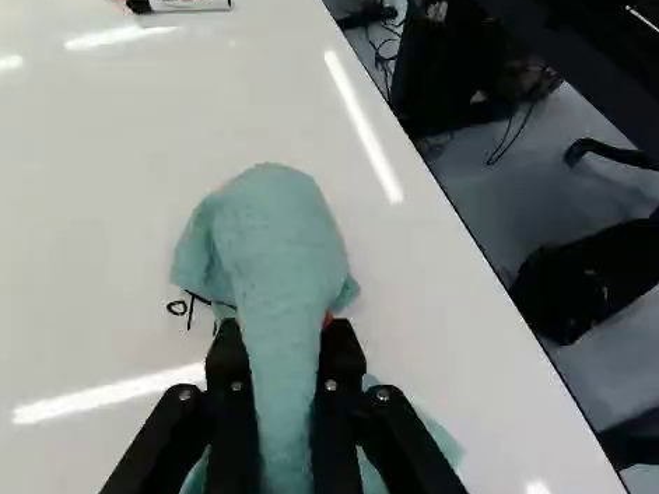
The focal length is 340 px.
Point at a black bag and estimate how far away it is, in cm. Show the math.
Position in the image: (568, 287)
Edges: (578, 241), (623, 308)
Size in the image = √((623 - 578)² + (308 - 241)²) = 81 px
Real size ≈ 19.6 cm
Distance from the camera = focal length × real size / size in the image = 340 × 19.6 / 81 = 82.3 cm
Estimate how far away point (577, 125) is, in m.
1.288
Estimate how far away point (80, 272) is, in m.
0.235
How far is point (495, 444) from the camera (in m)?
0.177
